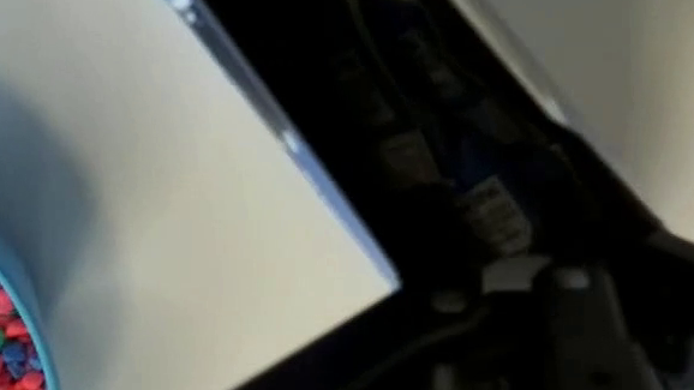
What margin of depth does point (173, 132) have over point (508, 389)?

182 millimetres

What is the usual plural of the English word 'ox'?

Oxen

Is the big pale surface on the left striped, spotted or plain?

Plain

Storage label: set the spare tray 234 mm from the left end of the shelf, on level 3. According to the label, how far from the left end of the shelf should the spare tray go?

The spare tray should go 234 mm from the left end of the shelf.

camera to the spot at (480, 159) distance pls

154 millimetres

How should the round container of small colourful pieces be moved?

Keep it upright and move it gently so the pieces don't spill.

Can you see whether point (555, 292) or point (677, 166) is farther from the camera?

Point (677, 166)

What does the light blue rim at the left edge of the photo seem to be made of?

Probably plastic

